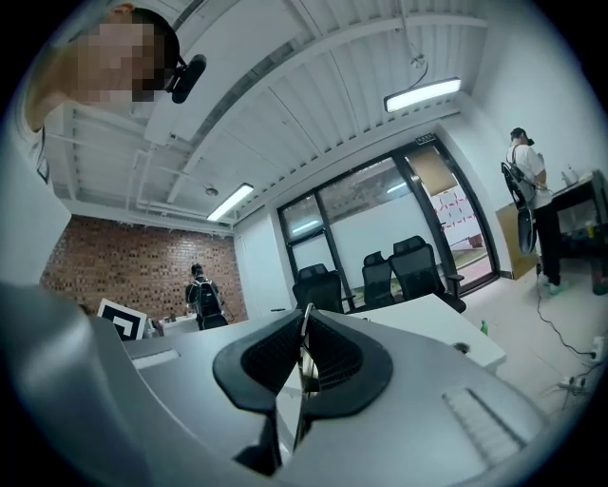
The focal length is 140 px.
the spot at pixel (351, 169) camera range:
8 feet
the spot at pixel (359, 291) camera range:
7 feet
the spot at pixel (174, 216) camera range:
7 feet
the spot at pixel (386, 262) camera range:
6 feet
the spot at pixel (394, 183) camera range:
7 feet
the spot at pixel (243, 299) camera range:
10 feet
the spot at pixel (326, 167) z-depth:
8 feet
